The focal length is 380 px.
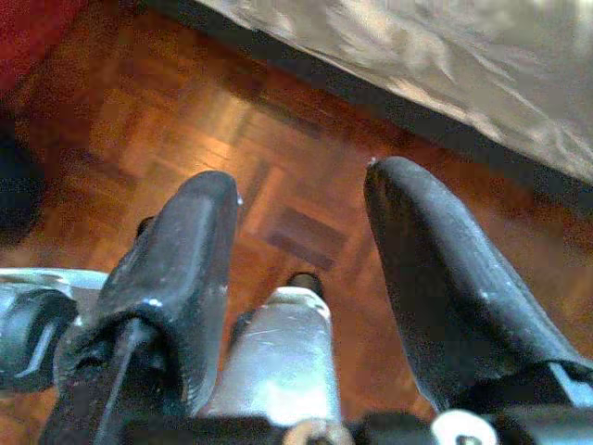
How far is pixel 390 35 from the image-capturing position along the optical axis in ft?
1.216

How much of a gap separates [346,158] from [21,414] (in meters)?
0.788

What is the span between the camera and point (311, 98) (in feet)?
2.162

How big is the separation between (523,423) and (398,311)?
0.032 metres

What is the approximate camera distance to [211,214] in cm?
7.0

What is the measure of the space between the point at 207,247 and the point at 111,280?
17mm

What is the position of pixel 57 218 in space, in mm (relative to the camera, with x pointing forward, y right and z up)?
(693, -436, 4)

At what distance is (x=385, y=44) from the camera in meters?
0.385

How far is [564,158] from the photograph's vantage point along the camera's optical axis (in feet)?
1.326

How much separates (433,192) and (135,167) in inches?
27.20

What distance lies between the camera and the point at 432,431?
4.7 centimetres

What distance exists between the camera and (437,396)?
0.068 meters

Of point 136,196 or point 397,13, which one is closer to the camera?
point 397,13

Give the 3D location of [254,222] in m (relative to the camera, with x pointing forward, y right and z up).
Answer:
(0.677, -0.067, -0.005)

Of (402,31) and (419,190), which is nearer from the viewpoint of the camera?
(419,190)

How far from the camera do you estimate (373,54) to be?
413 mm

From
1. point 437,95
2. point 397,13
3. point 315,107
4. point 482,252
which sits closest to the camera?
point 482,252

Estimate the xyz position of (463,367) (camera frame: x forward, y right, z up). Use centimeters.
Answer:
(6.2, 2.9, -2.5)

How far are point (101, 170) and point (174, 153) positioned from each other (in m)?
0.142

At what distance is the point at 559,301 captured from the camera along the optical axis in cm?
66.2

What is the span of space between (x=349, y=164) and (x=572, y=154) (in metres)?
0.337

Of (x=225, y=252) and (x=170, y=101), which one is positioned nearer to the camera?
(x=225, y=252)

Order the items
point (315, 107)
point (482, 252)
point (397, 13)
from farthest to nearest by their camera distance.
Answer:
point (315, 107)
point (397, 13)
point (482, 252)
